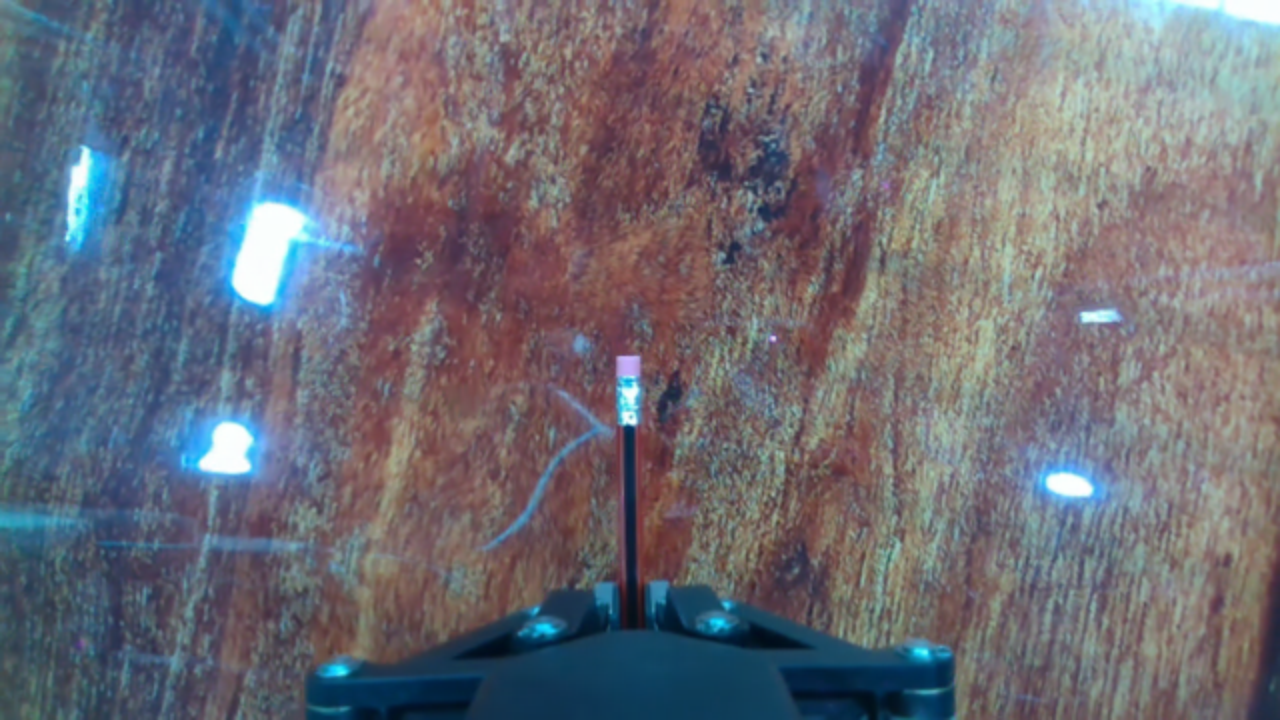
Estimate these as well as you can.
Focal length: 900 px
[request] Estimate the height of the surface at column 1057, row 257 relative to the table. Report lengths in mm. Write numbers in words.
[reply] zero millimetres
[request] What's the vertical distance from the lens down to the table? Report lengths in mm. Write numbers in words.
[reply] three hundred thirteen millimetres
